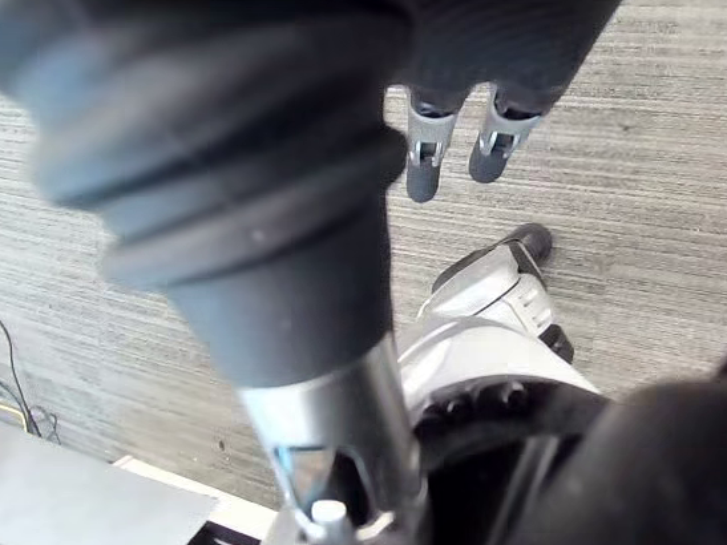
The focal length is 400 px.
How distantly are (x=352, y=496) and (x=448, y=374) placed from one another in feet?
0.149

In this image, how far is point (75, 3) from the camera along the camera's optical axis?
0.042 meters

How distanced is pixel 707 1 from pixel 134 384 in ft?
3.833

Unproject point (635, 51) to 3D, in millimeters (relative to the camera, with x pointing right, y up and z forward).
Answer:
(339, 275, 496)

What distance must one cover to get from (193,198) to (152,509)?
43.1 centimetres

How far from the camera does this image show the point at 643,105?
1.646 feet

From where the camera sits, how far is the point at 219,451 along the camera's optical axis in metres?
0.848

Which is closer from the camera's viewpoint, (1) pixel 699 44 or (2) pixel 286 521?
(2) pixel 286 521

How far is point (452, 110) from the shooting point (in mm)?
134

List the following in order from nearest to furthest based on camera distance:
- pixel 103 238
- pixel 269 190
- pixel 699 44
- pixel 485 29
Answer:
1. pixel 269 190
2. pixel 485 29
3. pixel 699 44
4. pixel 103 238

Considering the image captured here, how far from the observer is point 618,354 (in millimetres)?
560

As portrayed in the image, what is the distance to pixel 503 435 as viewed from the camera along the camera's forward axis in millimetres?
87

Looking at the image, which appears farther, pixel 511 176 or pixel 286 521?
pixel 511 176

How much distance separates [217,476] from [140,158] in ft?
3.185

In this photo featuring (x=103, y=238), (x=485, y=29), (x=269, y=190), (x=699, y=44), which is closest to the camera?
(x=269, y=190)

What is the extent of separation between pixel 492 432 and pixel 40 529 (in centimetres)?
40.7

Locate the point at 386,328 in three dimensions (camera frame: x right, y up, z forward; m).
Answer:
(0.004, -0.009, 0.068)

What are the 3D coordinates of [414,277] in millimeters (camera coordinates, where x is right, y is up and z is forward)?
(81, -7, 645)

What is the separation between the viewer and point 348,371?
6.3cm

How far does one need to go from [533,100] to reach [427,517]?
10.4cm

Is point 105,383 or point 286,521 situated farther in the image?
point 105,383

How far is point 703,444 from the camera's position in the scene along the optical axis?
6.0 cm

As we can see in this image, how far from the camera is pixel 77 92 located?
46mm
